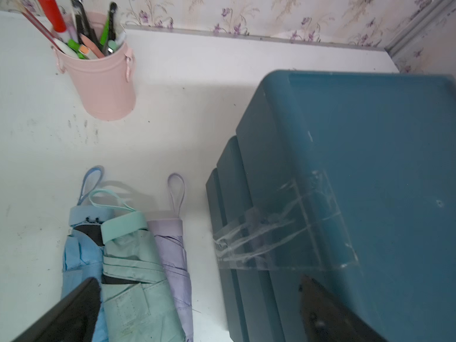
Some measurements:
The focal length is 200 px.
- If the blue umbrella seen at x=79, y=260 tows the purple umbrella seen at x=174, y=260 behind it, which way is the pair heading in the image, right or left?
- Left.
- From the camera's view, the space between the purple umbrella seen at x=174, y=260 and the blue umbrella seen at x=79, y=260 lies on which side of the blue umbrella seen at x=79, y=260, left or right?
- Right.
